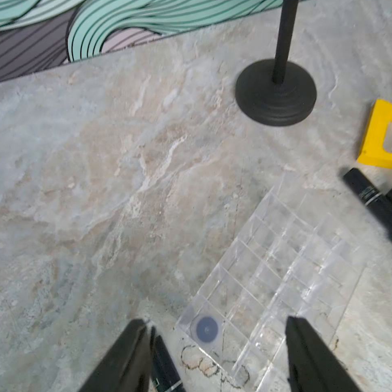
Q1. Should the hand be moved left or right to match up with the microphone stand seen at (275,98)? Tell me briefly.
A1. I'd say right.

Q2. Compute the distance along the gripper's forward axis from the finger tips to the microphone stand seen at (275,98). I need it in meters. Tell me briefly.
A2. Something like 0.301 meters.

